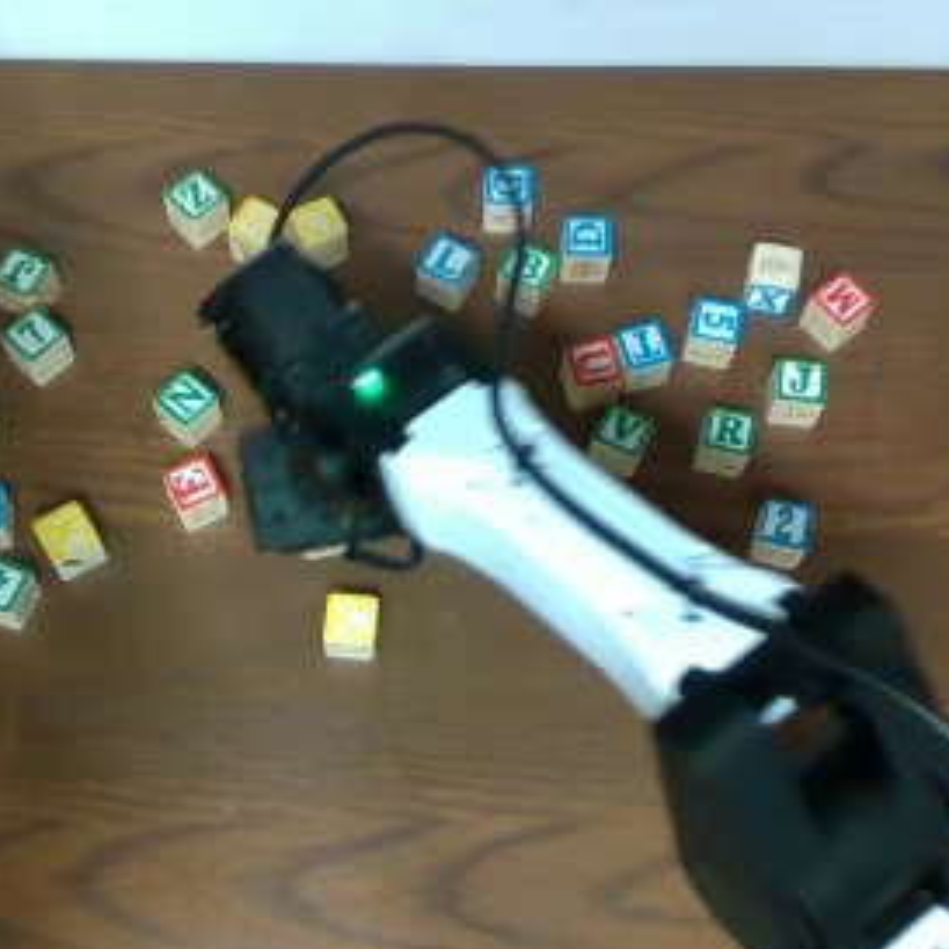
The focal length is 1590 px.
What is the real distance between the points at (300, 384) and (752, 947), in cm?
31.2
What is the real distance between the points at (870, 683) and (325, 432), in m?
0.252
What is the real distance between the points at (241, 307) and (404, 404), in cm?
12.1
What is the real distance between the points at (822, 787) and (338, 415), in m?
0.243
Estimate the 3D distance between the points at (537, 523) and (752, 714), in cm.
12.0
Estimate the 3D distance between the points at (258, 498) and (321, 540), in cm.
3.9
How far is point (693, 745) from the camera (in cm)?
51.3
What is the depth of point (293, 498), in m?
0.832
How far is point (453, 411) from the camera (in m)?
0.638
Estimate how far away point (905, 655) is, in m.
0.534
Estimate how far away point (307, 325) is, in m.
0.713
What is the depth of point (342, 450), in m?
0.662
